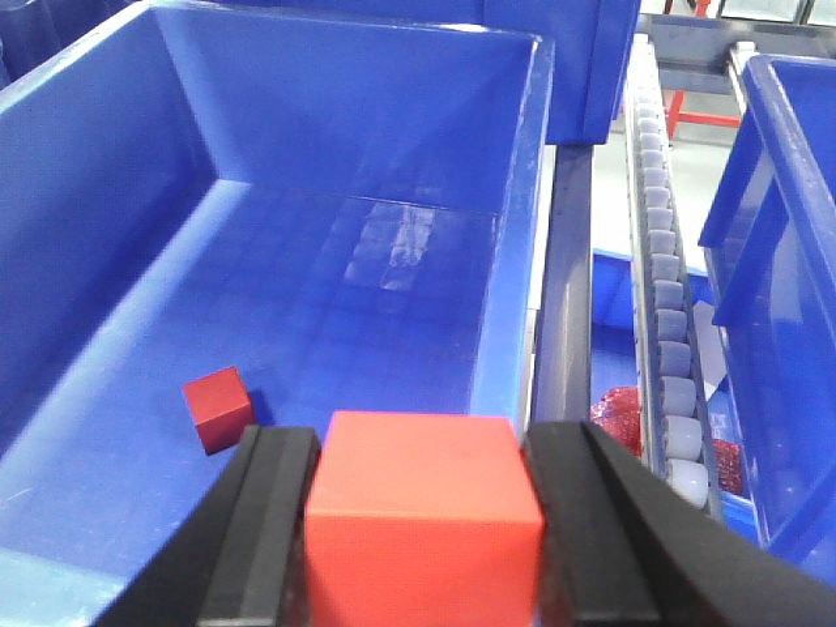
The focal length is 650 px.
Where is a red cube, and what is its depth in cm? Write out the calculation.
Location: (421, 502)
Opposite edges: (306, 518), (542, 518)
Apparent span = 542 - 306 = 236 px
True span ≈ 3.2 cm
Depth = focal length * true span / apparent span = 650 * 3.2 / 236 = 8.8 cm
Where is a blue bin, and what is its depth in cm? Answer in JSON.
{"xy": [119, 210], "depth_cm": 53.7}
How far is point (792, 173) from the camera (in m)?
0.379
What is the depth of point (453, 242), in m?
0.580
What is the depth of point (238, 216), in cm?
60.9
